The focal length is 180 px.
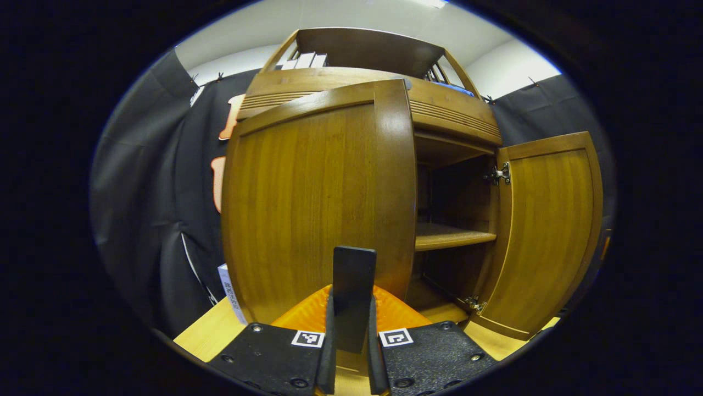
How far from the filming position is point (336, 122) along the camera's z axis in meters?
0.16

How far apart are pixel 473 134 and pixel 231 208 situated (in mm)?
464

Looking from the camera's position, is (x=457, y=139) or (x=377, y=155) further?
(x=457, y=139)

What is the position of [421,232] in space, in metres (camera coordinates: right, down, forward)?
(0.179, 0.091, 0.409)

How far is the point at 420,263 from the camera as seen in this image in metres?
0.64

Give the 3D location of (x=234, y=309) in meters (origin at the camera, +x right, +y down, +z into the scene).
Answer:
(-0.339, 0.362, 0.333)

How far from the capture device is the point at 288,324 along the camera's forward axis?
0.07 m

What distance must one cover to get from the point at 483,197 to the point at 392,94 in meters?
0.38

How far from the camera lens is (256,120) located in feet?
0.68

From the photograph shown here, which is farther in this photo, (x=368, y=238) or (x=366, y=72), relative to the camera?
(x=366, y=72)

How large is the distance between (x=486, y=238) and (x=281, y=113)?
469mm

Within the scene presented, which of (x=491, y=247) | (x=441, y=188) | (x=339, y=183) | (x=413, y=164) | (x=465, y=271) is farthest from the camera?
(x=441, y=188)

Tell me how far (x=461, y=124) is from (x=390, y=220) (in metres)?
0.30

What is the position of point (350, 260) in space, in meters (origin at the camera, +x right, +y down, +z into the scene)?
(0.000, 0.045, 0.110)

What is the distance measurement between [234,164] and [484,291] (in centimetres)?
62.1

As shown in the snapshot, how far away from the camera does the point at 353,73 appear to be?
260 millimetres

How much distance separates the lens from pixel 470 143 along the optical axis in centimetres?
28.5

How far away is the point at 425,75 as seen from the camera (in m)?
0.54

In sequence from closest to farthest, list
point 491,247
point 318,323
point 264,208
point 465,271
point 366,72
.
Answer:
point 318,323 < point 264,208 < point 366,72 < point 491,247 < point 465,271

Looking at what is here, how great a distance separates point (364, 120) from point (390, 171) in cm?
6.5

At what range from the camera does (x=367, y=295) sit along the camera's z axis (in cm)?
10.6

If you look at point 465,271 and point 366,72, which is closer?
point 366,72

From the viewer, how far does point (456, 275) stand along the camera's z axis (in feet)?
1.42
